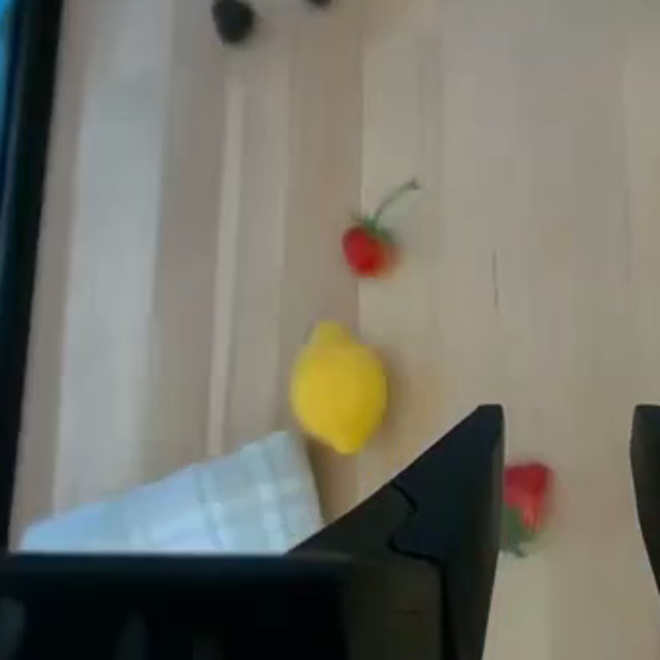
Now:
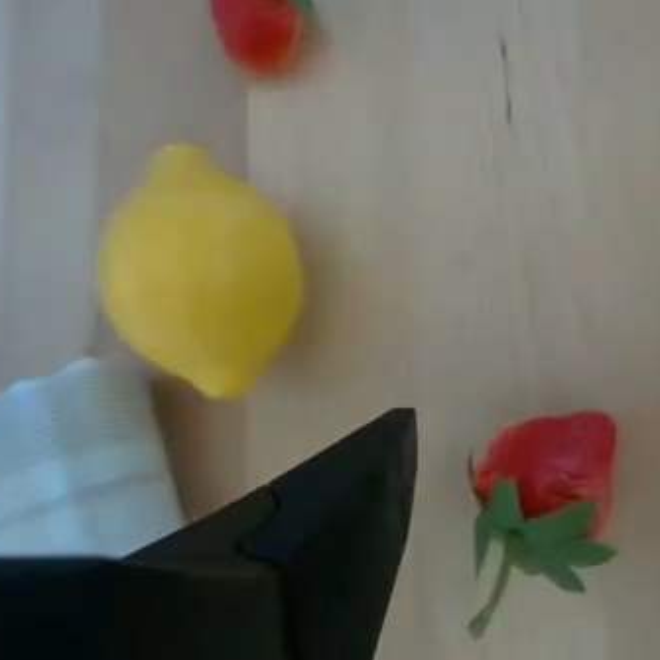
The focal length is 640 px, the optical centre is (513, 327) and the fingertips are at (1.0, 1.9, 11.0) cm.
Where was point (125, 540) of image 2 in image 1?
[299, 526]
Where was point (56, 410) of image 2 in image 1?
[267, 457]
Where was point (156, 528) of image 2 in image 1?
[314, 521]
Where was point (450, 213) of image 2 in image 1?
[464, 348]
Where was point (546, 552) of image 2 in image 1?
[510, 536]
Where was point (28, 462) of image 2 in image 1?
[256, 483]
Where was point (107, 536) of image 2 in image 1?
[291, 524]
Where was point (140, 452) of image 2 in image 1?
[304, 480]
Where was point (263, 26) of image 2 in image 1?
[369, 256]
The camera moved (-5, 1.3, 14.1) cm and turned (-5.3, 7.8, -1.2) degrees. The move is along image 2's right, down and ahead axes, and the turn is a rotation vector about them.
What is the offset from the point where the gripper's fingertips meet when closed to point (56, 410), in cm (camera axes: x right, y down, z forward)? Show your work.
In image 1: (267, 457)
Lens distortion: small
Corrected for the turn = (267, 457) rotated by (5.3, -7.8, 1.2) degrees = (163, 396)
Parallax in x = 163 - 56 = 107 px
Pixels from centre = 163 - 513 = -350 px
Depth = (focal length * move right - pixels from centre * move ahead) / parallax = (640 * (-5) - (-350) * 14.1) / 107 = (-3200 - (-4935)) / 107 = 1735 / 107 = 16.2 cm
Right of the camera ~ -11.7 cm
Down from the camera ~ 2.2 cm
From the fingertips = (right, down, depth) - fingertips = (-11.7, 2.2, 16.2) - (1.0, 1.9, 11.0) = (-12.7, 0.3, 5.2) cm
Would the fingertips close on that exact spot? no
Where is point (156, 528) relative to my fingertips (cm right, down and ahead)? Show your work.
In image 1: (314, 521)
Lens distortion: small
Corrected for the turn = (314, 521) rotated by (5.3, -7.8, 1.2) degrees = (216, 461)
Parallax in y = 461 - 528 = -67 px
Pixels from centre = 461 - 327 = 134 px
Depth = (focal length * move down - pixels from centre * move ahead) / parallax = (640 * 1.3 - 134 * 14.1) / (-67) = (832 - 1889.4) / (-67) = -1057.4 / (-67) = 15.8 cm
Right of the camera = (x - centre x) * depth / focal length = (156 - 513) * 15.8 / 640 = -8.8 cm
Down from the camera = (y - centre y) * depth / focal length = (528 - 327) * 15.8 / 640 = 5.0 cm
From the fingertips = (right, down, depth) - fingertips = (-8.8, 5.0, 15.8) - (1.0, 1.9, 11.0) = (-9.8, 3.1, 4.8) cm
Would the fingertips close on that exact spot? no
